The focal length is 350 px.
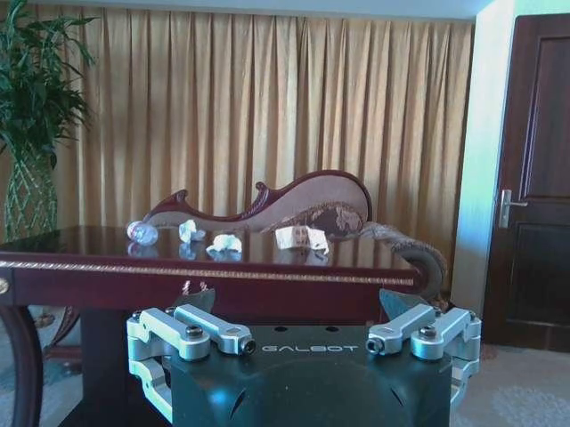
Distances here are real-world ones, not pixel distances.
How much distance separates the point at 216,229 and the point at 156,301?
148.5cm

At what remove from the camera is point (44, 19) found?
9.455ft

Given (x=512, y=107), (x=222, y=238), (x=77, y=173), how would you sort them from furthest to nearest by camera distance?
1. (x=77, y=173)
2. (x=512, y=107)
3. (x=222, y=238)

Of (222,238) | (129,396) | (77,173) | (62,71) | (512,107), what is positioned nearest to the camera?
(222,238)

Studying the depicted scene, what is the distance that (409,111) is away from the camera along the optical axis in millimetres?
3038

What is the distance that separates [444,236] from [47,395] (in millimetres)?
3039

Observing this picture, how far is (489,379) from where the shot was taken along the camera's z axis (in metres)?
1.846

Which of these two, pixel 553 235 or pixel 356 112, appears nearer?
pixel 553 235

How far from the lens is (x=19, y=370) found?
3.376 feet

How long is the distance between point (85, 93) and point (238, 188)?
1.529m

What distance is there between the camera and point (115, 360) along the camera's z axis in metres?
1.373

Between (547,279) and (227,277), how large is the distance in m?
2.170

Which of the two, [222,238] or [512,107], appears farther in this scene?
[512,107]

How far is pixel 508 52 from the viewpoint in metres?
2.132

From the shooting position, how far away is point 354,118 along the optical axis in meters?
3.027

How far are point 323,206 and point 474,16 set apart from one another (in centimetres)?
191.2

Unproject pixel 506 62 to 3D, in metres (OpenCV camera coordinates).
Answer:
(1.398, -0.952, 2.149)

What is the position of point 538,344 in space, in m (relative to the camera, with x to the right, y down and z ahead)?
(1.624, 0.821, 2.184)

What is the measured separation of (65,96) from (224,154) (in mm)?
1219

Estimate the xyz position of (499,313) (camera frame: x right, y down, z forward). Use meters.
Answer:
(1.397, 0.633, 2.218)

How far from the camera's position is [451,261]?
3.099m

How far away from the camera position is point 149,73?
2.950 metres
